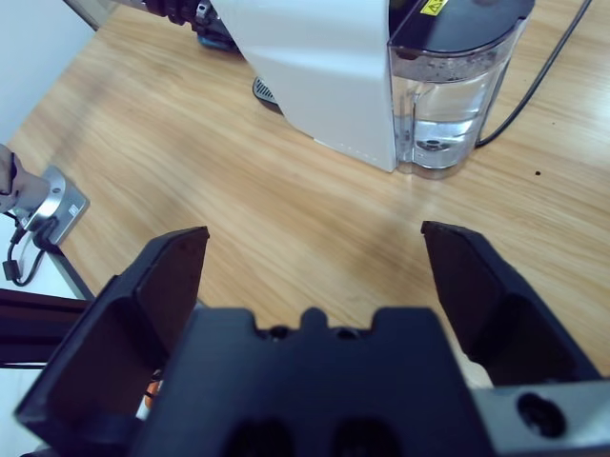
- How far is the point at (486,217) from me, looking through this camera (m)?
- Approx. 0.296 meters
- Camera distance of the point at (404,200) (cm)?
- Approx. 32.9 centimeters
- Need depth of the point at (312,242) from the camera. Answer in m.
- Approx. 0.349 meters
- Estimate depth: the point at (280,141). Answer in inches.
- Approx. 16.2 inches
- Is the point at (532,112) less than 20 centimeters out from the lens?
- No
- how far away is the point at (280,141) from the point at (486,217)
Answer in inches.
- Approx. 11.2 inches
